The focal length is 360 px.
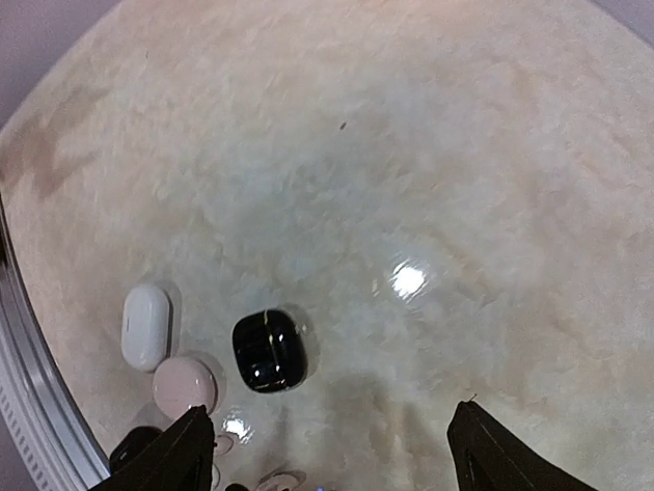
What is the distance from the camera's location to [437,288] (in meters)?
0.23

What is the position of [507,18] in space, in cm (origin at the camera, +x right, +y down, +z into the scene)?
(18.3, -23.1, 27.7)

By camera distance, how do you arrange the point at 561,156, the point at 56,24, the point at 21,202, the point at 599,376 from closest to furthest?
1. the point at 599,376
2. the point at 561,156
3. the point at 21,202
4. the point at 56,24

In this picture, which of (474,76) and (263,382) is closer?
(263,382)

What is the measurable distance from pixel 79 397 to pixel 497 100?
1.478 feet

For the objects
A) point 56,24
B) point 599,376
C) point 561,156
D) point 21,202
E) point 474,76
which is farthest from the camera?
point 56,24

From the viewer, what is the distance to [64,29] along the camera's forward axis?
395 millimetres

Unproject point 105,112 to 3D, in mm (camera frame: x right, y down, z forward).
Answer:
(-252, -151, 329)

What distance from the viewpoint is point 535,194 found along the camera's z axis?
0.758 ft

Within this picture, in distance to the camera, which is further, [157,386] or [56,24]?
[56,24]

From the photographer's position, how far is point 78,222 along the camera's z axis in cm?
29.5

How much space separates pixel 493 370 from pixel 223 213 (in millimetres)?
227

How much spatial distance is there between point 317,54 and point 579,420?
37.1 cm

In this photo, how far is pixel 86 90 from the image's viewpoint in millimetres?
351

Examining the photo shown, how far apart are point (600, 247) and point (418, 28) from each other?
0.25m

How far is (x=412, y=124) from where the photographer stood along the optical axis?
0.855 ft

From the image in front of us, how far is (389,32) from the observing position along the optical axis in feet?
0.95

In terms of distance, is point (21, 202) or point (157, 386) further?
point (21, 202)

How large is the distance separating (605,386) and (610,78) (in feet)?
0.93

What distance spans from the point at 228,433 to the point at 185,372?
0.05 meters

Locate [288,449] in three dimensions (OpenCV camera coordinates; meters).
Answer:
(-0.027, 0.140, 0.215)

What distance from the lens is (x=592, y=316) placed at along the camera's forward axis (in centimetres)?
20.2

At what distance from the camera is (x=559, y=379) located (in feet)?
0.64
